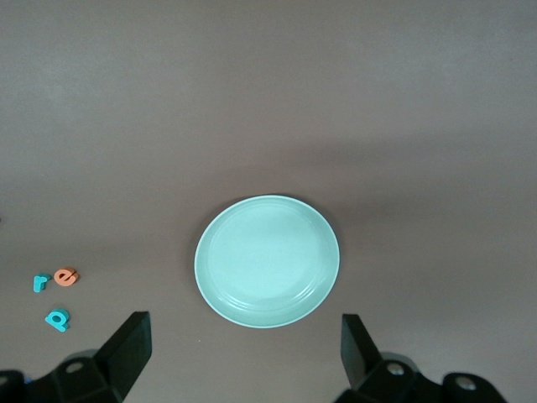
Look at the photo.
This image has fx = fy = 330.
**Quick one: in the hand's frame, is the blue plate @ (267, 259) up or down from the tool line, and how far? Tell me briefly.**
Move the gripper 2.2 inches down.

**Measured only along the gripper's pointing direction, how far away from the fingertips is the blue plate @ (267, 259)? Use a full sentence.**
The fingertips would draw even with the blue plate after a forward move of 11.6 inches.

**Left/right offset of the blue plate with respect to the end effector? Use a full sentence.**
The lateral offset of the blue plate from the gripper fingertips is 0.3 inches to the right.

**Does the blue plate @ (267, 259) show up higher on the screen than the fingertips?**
Yes.

